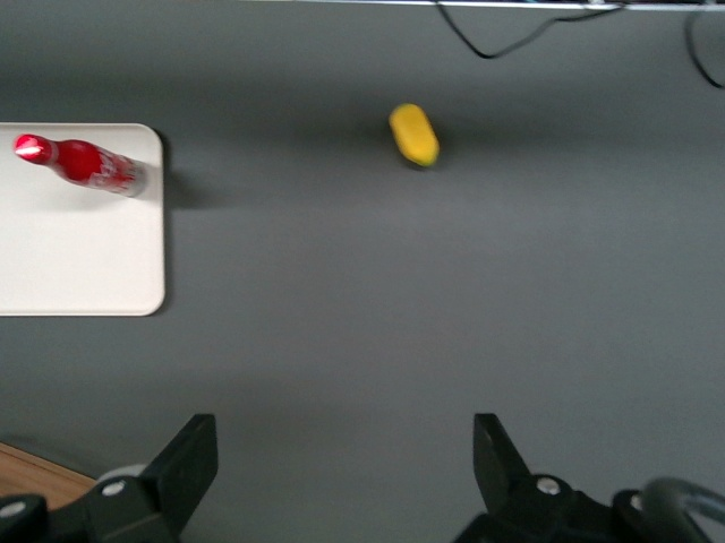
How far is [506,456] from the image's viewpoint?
0.109 meters

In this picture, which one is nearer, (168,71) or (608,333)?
(168,71)

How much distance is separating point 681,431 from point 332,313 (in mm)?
557

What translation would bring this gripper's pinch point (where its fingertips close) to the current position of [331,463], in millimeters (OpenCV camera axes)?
(-44, 227, 481)

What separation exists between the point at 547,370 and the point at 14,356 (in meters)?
0.768

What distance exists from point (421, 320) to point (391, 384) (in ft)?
0.336

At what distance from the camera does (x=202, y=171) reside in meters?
0.611

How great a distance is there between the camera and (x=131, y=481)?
10.6cm

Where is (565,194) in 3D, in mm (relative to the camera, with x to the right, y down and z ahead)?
(287, -113, 631)

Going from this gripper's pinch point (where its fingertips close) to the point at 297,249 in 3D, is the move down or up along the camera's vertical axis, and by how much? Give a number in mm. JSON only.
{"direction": "up", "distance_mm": 85}

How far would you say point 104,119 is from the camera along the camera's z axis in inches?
23.74

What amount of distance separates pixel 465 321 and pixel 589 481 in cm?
31.2

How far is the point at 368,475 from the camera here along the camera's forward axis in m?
0.639

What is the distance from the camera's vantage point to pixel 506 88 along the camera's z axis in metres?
0.621

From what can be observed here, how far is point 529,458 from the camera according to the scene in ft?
2.122

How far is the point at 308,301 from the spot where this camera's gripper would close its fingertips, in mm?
476

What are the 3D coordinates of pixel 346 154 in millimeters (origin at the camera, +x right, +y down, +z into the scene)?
(-31, -167, 617)

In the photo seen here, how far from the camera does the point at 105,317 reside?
61.5cm

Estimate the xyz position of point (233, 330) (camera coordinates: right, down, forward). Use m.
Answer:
(-0.191, 0.084, 0.623)

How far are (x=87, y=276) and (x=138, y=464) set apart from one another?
0.920ft

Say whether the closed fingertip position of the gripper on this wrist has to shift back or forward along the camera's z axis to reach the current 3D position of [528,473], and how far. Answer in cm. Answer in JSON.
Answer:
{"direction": "back", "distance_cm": 5.1}

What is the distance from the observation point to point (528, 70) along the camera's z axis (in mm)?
621

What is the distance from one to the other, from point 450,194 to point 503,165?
0.287 feet
